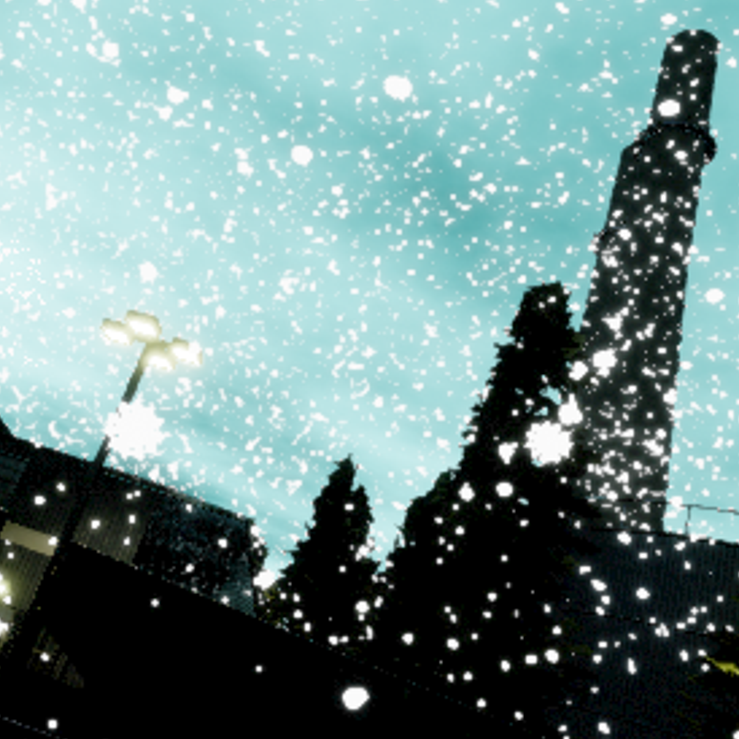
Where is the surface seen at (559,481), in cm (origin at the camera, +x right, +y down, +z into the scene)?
(547, 334, 2785)

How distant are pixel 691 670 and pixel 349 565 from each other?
39.8 feet

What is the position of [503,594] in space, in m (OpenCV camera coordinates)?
(3.81, 6.89, 28.11)

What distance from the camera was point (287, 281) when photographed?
9883 mm

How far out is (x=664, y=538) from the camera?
103ft

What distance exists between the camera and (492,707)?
26.6 m

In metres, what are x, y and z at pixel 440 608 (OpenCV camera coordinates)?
(1.88, 7.15, 27.16)

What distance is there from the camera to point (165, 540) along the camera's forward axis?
24495mm

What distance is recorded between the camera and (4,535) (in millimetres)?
22204

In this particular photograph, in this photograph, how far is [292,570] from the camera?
23057 mm

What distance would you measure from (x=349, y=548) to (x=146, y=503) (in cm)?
578

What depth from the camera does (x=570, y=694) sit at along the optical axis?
3045cm

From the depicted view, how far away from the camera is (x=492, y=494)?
91.9ft

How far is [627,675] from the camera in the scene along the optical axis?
2971 cm
